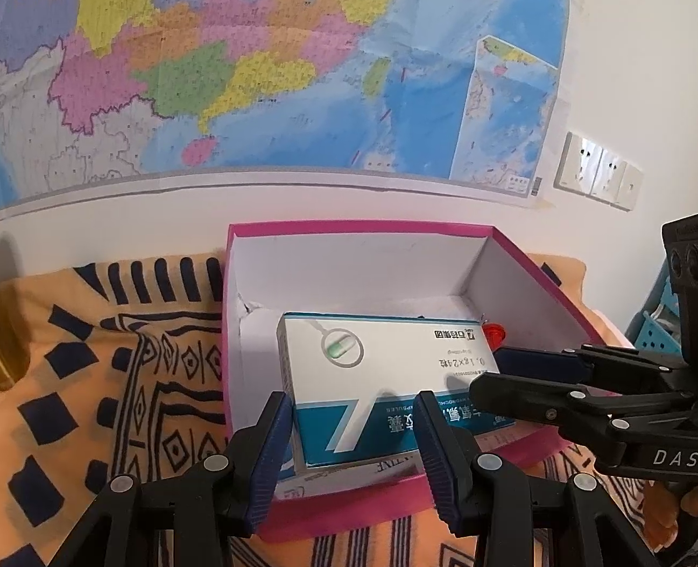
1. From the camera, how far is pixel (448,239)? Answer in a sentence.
Pixel (448,239) has a depth from the camera of 35.9 cm.
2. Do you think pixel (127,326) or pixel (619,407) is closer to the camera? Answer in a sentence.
For pixel (127,326) versus pixel (619,407), closer to the camera is pixel (619,407).
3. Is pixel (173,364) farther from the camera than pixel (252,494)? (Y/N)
Y.
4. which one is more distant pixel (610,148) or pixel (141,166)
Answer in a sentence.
Of the pair pixel (610,148) and pixel (141,166), the one farther out is pixel (610,148).
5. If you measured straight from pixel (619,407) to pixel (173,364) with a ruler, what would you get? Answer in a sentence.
Taking depth into account, pixel (619,407) and pixel (173,364) are 33.3 cm apart.
